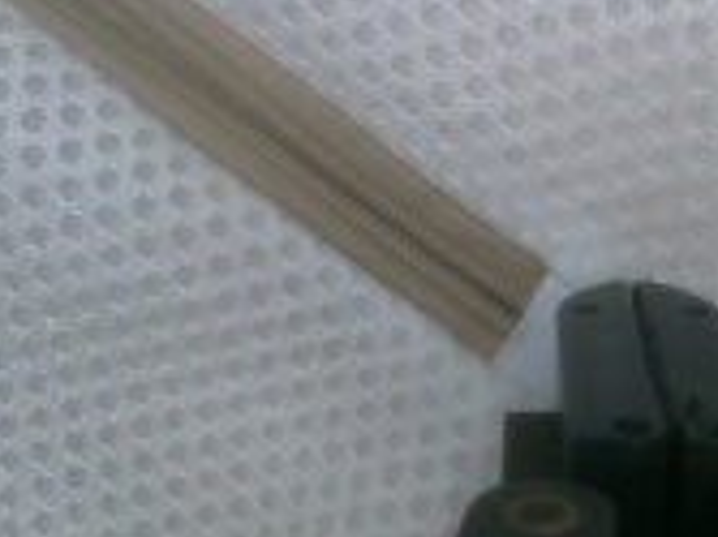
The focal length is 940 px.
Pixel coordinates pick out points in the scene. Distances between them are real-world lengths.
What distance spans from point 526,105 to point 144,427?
5.4 cm

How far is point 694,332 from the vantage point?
7.9 cm

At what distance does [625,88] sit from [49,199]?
0.063m

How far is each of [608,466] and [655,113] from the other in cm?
5.1

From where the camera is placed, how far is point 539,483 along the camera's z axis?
65 mm

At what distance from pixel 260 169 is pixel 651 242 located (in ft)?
0.138

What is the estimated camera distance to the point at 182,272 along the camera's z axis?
102 mm

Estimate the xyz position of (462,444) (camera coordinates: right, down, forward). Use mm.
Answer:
(11, 18, 94)

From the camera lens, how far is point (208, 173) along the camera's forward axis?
0.335 ft

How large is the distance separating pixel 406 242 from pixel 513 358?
16 mm

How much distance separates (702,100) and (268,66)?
49 millimetres

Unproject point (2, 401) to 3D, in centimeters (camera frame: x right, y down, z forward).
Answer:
(-3.7, 1.4, 10.9)

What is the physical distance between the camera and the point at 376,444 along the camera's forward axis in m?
0.096

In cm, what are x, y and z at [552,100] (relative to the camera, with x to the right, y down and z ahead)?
(2.2, -1.9, 10.5)

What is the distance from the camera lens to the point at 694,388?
7.0 cm

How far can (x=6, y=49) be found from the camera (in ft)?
0.358

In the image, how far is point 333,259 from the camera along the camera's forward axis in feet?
0.322

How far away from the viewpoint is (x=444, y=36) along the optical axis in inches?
4.29
